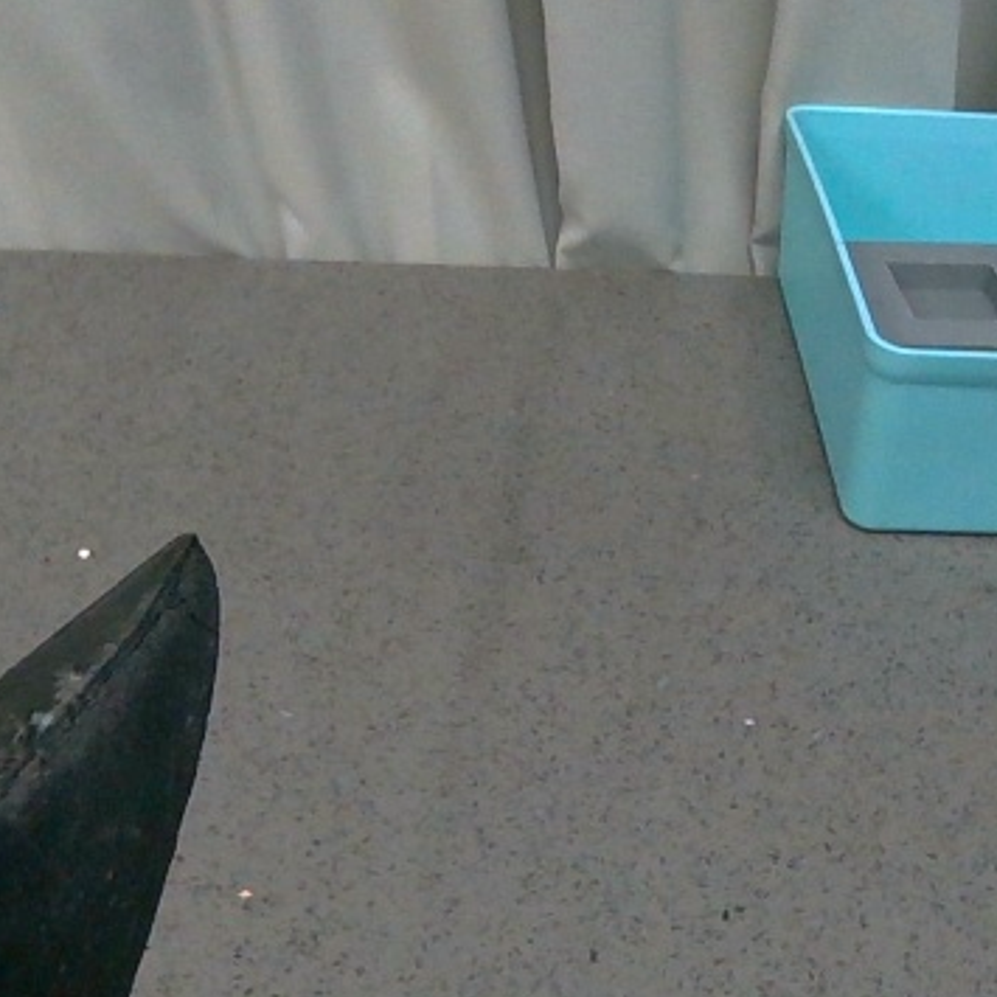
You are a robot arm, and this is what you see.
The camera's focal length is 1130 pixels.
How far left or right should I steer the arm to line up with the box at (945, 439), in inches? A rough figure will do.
Right by 6in.
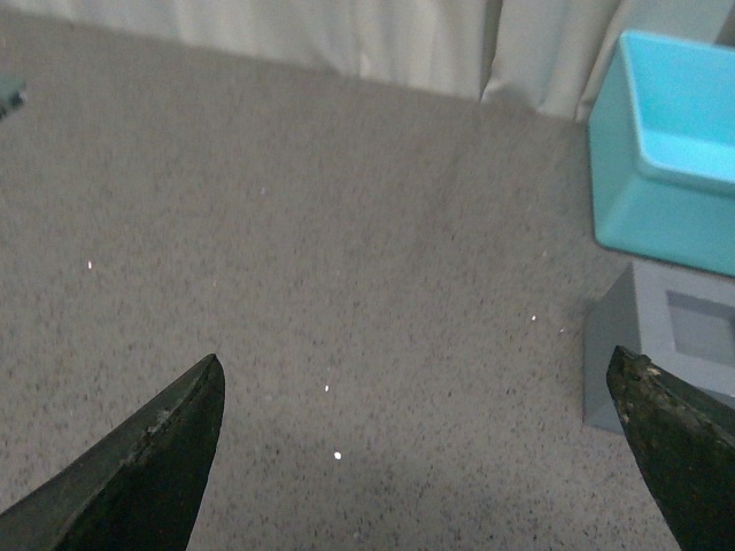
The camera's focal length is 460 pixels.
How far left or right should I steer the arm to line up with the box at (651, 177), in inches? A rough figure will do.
Right by 8in.
